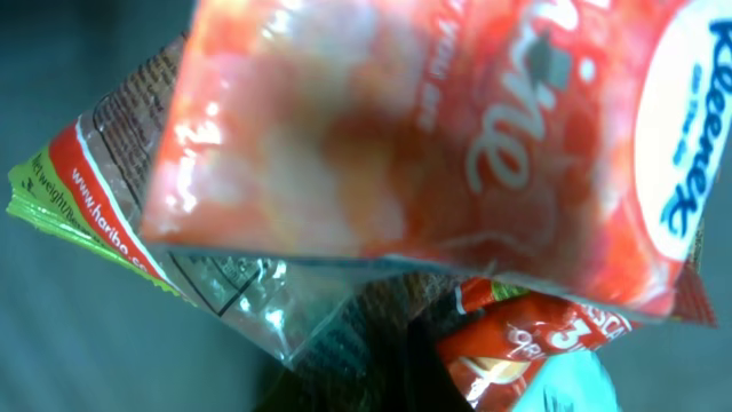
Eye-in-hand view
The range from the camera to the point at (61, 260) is one hundred two millimetres.
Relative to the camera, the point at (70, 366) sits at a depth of one hundred four millimetres.
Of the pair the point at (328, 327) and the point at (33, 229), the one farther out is the point at (33, 229).
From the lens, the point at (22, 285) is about one hundred one millimetres away.
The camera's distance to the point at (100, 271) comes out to one hundred three millimetres.
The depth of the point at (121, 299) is one hundred five millimetres.
